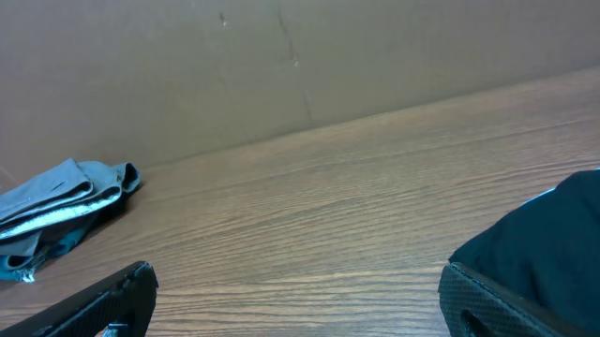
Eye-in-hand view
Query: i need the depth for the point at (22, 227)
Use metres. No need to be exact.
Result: Roughly 0.45 metres.
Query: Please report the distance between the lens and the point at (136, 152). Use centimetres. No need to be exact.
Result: It's 71 centimetres away.
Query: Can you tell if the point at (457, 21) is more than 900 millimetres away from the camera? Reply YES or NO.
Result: NO.
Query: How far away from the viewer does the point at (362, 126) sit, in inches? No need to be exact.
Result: I'd estimate 23 inches.
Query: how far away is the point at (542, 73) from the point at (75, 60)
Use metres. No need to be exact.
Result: ~0.89 metres
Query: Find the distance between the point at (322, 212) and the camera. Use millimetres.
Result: That's 399 millimetres.
